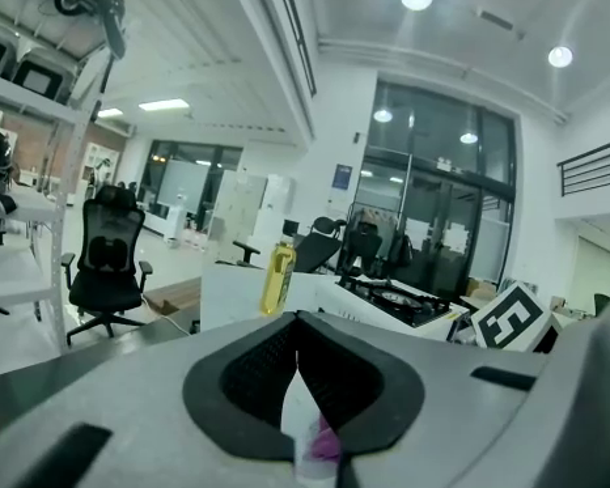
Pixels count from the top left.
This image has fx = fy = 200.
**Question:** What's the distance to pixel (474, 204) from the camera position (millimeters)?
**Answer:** 3309 mm

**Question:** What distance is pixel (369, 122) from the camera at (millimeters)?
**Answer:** 3321 mm

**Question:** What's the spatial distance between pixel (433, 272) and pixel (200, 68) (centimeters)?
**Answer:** 506.7 cm

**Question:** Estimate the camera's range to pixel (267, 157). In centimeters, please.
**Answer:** 363.6 cm

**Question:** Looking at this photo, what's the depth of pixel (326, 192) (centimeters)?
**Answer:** 350.0 cm

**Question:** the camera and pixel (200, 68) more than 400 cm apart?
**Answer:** Nope

